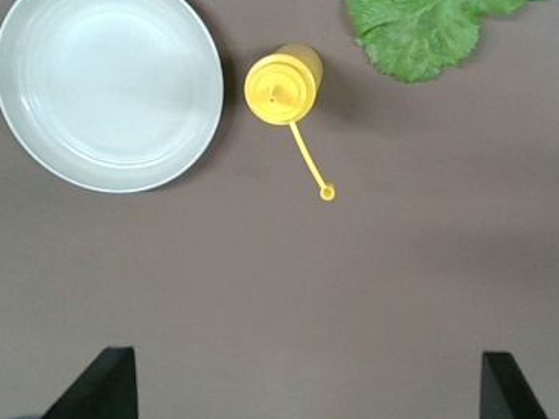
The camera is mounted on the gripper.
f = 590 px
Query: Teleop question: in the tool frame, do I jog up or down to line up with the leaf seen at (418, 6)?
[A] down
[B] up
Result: B
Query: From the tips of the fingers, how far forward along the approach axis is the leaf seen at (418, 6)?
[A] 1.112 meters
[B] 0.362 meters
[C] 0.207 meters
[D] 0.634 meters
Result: B
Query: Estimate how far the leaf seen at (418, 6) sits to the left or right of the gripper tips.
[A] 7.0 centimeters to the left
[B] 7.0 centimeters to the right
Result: B
